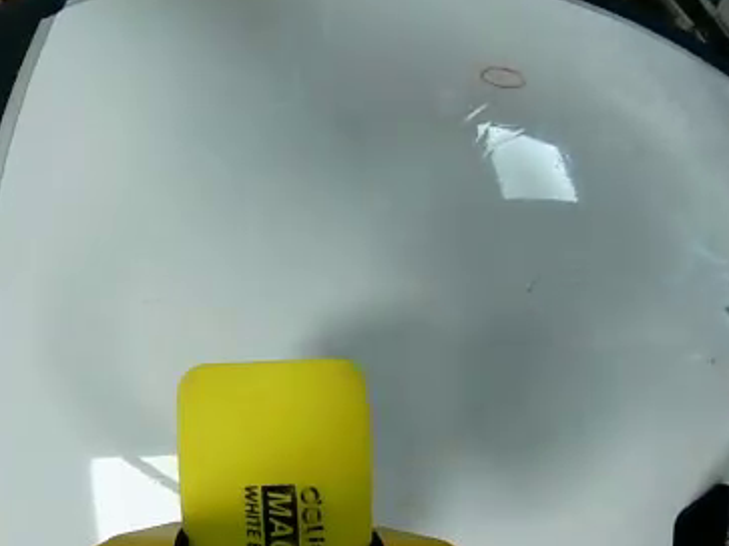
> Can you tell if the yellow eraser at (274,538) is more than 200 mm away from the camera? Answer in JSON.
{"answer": false}
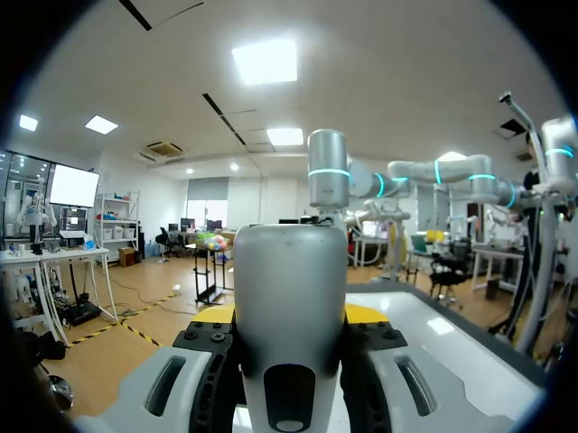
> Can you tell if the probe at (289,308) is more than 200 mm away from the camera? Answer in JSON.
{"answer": false}
